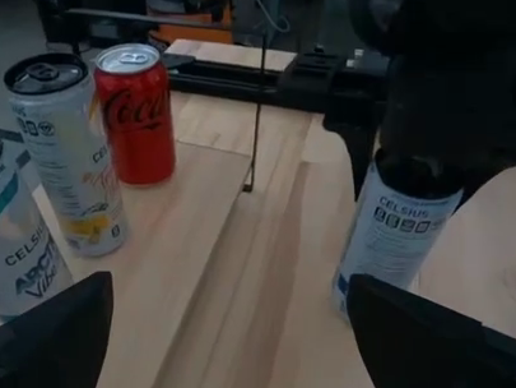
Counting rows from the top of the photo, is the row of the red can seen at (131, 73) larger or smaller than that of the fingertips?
smaller
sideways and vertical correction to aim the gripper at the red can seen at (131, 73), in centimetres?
left: 7.0 and up: 5.7
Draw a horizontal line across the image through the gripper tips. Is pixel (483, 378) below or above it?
below
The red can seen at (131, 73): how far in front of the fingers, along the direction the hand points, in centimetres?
25.8
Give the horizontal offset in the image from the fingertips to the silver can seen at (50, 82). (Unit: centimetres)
left: 10.7
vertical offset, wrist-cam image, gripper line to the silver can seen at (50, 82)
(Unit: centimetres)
up: 5.2
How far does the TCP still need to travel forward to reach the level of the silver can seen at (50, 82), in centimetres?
17.5
